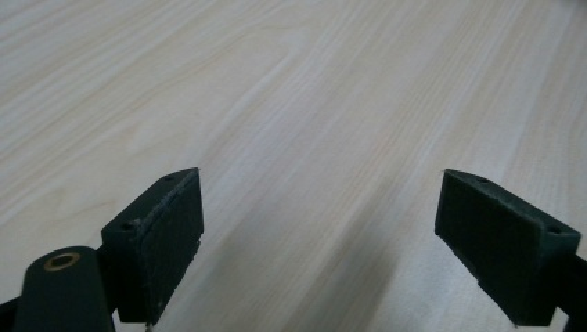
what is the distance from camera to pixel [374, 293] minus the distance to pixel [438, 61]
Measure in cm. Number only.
-5.4
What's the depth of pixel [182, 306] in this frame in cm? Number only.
10.9
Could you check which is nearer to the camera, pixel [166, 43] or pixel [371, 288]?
pixel [371, 288]
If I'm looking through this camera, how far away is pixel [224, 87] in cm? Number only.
15.3
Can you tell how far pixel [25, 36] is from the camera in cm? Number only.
16.3
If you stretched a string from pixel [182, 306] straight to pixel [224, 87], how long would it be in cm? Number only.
10.2
